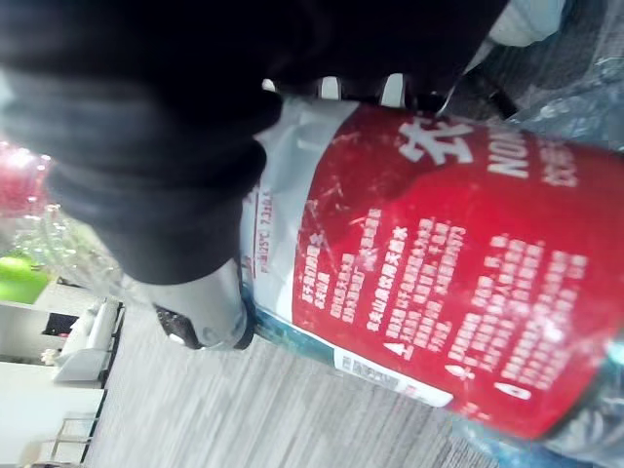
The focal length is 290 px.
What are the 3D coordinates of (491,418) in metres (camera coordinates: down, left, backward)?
(0.048, -0.052, -0.081)

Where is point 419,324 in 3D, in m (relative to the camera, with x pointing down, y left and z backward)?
(0.021, -0.030, -0.076)

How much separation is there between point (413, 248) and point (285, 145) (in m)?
0.042

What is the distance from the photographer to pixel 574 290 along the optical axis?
6.5 centimetres

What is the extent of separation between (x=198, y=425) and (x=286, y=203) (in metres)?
1.225

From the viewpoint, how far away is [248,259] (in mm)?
83

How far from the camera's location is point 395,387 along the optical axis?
9.1cm

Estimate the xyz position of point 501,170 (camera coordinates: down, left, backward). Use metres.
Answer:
(-0.018, -0.048, -0.071)

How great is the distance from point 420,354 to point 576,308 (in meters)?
0.036

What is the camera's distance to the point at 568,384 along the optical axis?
7.1 cm

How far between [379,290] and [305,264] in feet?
0.068

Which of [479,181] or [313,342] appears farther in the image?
[313,342]

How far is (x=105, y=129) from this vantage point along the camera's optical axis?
0.144 ft

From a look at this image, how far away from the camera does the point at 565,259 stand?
0.213 feet

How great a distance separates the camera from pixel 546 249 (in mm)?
66

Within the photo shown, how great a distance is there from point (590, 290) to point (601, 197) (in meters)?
0.022

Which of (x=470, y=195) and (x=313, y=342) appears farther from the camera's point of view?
(x=313, y=342)

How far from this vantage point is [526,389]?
0.073 metres

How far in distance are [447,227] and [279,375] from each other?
79.4 cm

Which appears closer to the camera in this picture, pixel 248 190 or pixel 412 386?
pixel 248 190

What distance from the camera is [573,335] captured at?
0.067m
